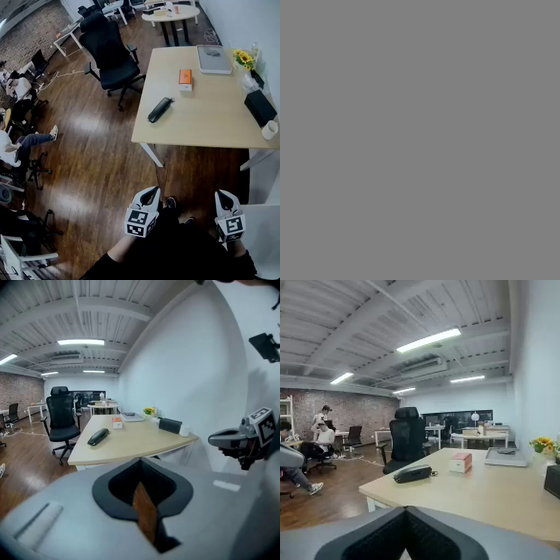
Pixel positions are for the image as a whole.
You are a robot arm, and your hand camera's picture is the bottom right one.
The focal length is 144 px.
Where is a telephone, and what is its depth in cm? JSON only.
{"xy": [414, 475], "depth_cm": 65.3}
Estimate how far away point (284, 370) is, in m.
3.398
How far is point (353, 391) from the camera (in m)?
5.264
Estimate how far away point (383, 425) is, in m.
6.913
